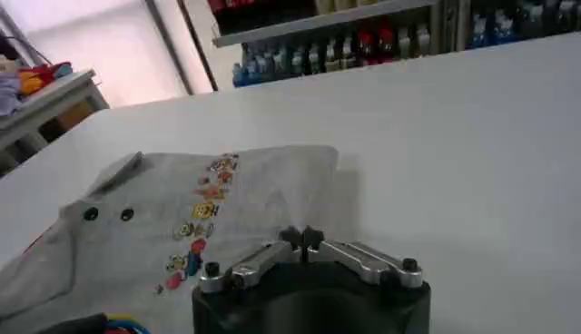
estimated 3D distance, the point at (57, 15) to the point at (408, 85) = 268 cm
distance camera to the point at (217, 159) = 31 cm
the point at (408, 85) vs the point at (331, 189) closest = the point at (331, 189)
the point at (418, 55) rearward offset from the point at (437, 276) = 97 cm
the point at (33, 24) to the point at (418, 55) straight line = 268 cm
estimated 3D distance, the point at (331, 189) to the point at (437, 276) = 12 cm
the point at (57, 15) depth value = 210 cm
